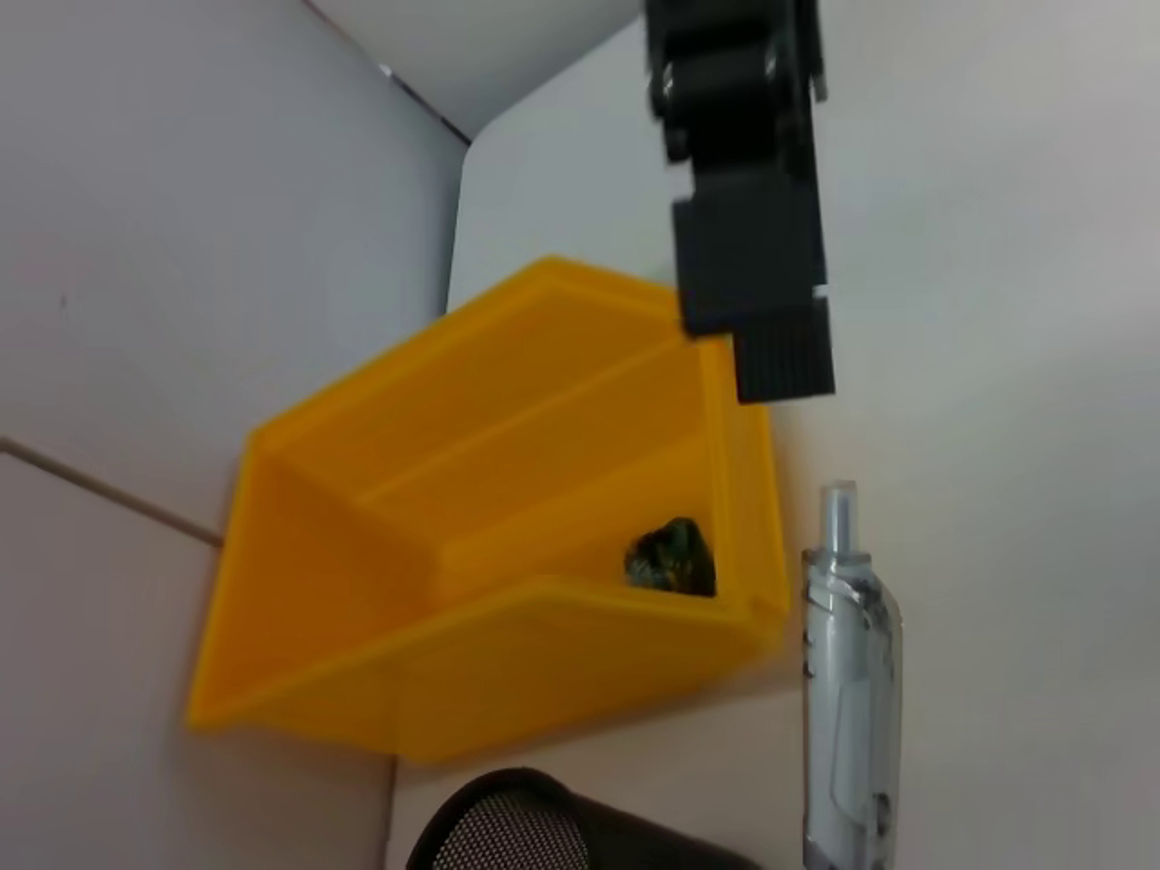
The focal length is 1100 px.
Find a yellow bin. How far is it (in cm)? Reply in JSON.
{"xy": [461, 530], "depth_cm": 54.6}
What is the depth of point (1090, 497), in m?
0.36
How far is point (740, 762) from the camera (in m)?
0.40
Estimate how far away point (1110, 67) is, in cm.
42.8
